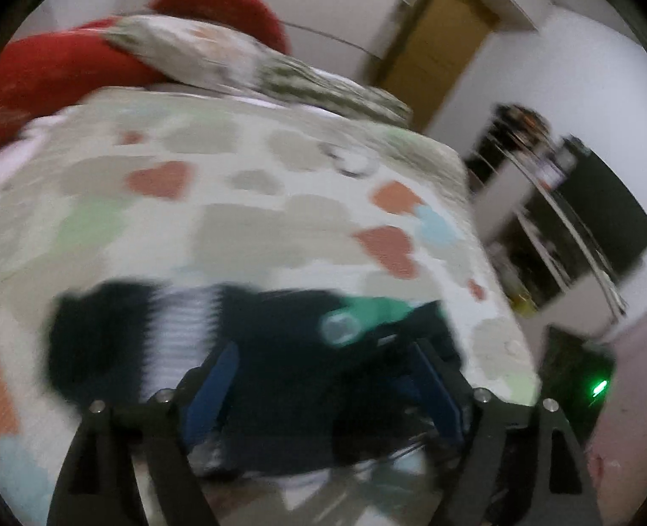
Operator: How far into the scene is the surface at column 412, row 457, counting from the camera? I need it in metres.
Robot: 0.17 metres
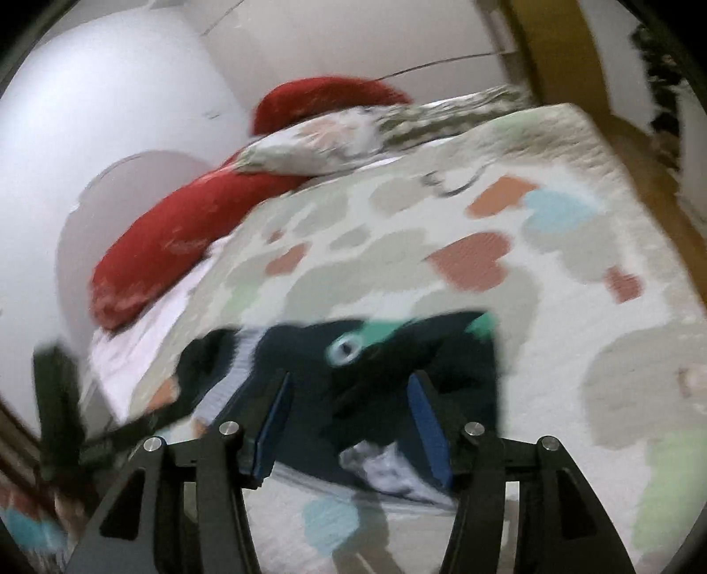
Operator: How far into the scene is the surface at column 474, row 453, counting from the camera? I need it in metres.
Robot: 0.06 metres
